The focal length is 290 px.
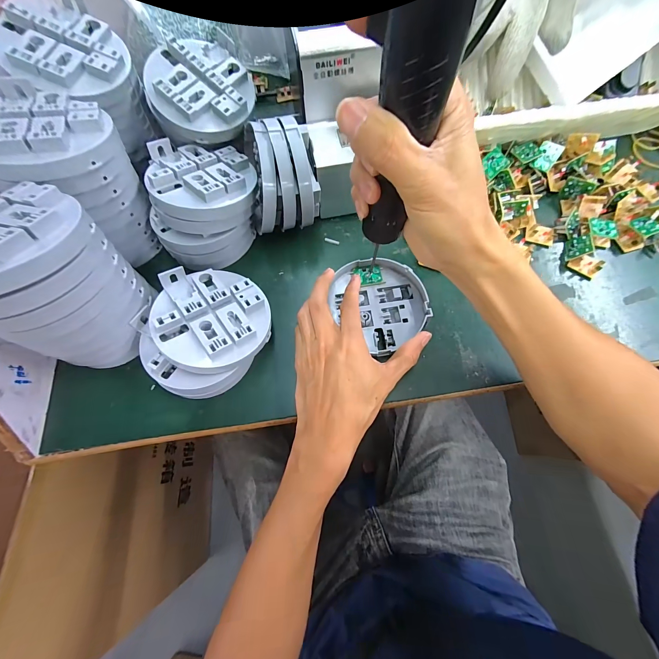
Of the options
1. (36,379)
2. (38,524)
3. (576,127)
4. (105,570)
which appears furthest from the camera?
(105,570)

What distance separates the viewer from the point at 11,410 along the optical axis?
0.253 metres

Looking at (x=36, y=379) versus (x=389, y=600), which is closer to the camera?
(x=36, y=379)

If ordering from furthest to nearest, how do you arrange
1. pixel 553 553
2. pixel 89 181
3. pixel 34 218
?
pixel 553 553, pixel 89 181, pixel 34 218

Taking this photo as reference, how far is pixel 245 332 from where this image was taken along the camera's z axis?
26.1 centimetres

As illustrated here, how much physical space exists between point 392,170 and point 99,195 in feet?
0.824

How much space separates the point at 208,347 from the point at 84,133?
196mm

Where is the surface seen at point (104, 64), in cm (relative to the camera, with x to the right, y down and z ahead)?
(-20.5, -24.2, 26.5)

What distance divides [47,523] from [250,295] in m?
0.434

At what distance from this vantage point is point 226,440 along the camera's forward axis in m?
0.500

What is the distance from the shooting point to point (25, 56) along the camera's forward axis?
245mm

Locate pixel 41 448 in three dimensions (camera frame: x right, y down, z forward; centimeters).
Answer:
(-26.9, 11.1, 27.1)

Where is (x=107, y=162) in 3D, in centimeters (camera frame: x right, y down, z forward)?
(-18.8, -14.2, 24.6)

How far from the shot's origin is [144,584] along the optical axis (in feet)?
1.875

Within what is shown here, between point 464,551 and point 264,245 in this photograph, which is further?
point 464,551

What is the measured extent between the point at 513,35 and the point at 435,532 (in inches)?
23.93

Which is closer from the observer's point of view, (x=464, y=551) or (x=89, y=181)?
(x=89, y=181)

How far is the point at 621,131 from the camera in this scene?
0.378 meters

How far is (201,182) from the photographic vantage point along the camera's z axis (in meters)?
0.272

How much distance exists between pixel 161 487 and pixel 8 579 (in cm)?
30.8

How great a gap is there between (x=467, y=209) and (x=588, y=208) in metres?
0.286

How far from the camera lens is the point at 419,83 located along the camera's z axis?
0.453ft

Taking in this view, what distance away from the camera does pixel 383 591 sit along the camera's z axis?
0.352 meters
